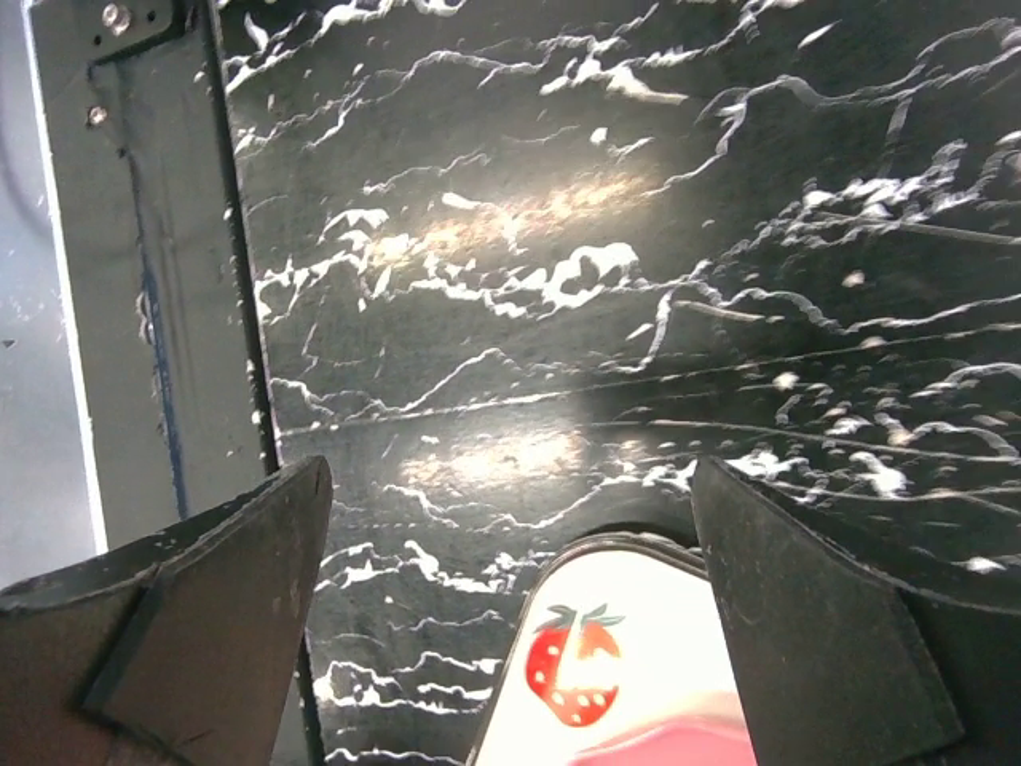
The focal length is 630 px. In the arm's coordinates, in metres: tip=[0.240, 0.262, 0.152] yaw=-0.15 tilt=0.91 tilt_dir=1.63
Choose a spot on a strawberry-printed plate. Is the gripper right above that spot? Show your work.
Strawberry-printed plate: at (618, 677)
Going straight down, the gripper lands at: (596, 433)
Offset right in the picture ≈ 0.009 m
Offset up in the picture ≈ -0.110 m
Picture right, in the arm's axes = (cos(yaw), sin(yaw)) = (cos(-0.15), sin(-0.15)) = (0.989, -0.149)
Picture up, in the arm's axes = (-sin(yaw), cos(yaw)) = (0.149, 0.989)
Move = offset right × picture right + offset up × picture up = 0.009 × (0.989, -0.149) + (-0.110) × (0.149, 0.989) = (-0.007, -0.110) m
Target = tip + move = (0.240, 0.262) + (-0.007, -0.110) = (0.233, 0.152) m
Distance to move = √((-0.007)² + (-0.110)²) = 0.110 m
Lined up (within 0.02 m)? 0.110 ≥ 0.02, so no
